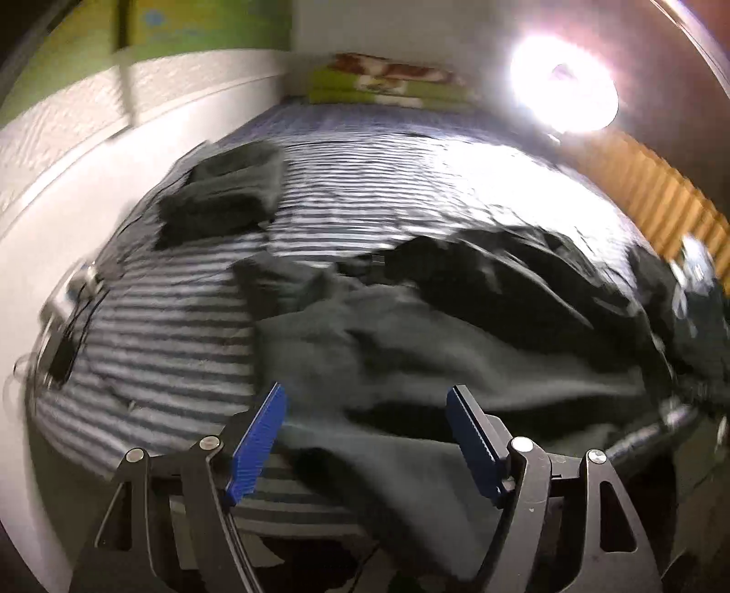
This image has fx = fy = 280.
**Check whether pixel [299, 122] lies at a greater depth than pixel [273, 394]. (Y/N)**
Y.

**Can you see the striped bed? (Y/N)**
Y.

